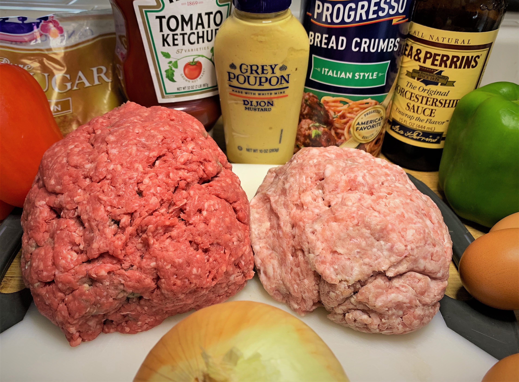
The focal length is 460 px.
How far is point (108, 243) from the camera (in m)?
0.248
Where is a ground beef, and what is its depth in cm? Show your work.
Position in the image: (134, 225)
Opposite edges: (36, 304), (221, 152)
Apparent span = sqrt((221 - 36)**2 + (304 - 152)**2) = 239 px
True span ~ 13.5 cm
Depth = focal length * true span / apparent span = 460 * 13.5 / 239 = 26.0 cm
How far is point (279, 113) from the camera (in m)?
0.364
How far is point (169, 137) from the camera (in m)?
0.276
